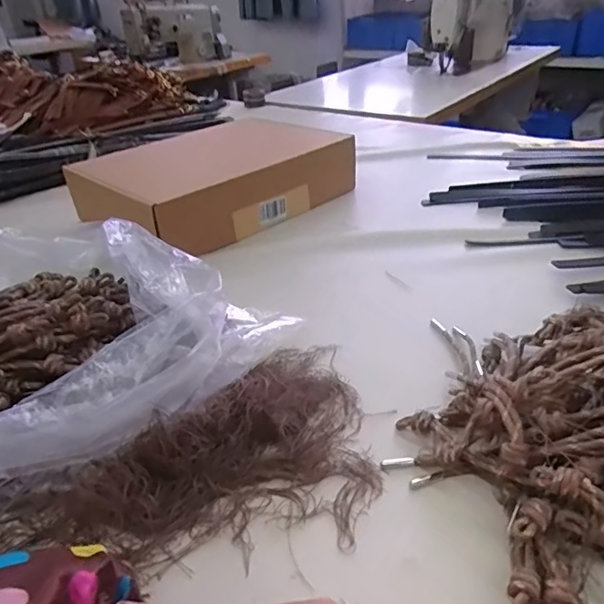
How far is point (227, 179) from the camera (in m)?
0.74
